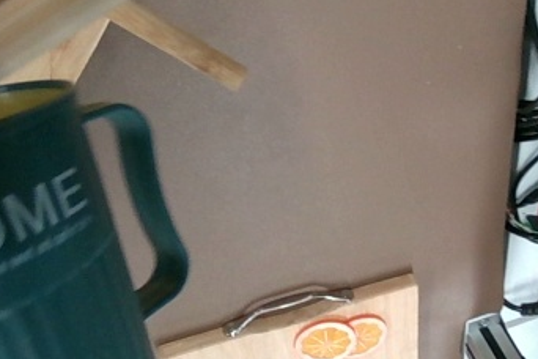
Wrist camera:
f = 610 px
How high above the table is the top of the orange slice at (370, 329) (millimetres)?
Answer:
22 millimeters
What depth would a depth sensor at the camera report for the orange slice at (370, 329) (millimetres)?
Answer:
578 millimeters
